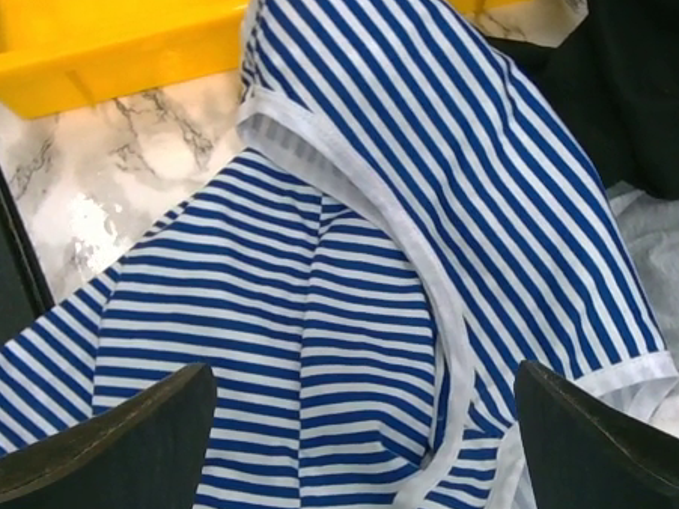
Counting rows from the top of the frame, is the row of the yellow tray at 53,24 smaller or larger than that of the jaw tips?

The row number is smaller for the yellow tray at 53,24.

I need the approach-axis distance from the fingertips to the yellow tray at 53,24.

The axial distance from the jaws to the yellow tray at 53,24 is 29.8 centimeters.

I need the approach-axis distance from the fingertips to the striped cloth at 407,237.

The axial distance from the jaws to the striped cloth at 407,237 is 14.0 centimeters.

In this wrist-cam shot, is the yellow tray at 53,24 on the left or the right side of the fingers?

Relative to the end effector, the yellow tray at 53,24 falls on the left.

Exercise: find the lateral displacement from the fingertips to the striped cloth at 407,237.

The lateral move that lines the hand up with the striped cloth at 407,237 is 1.8 centimeters to the right.

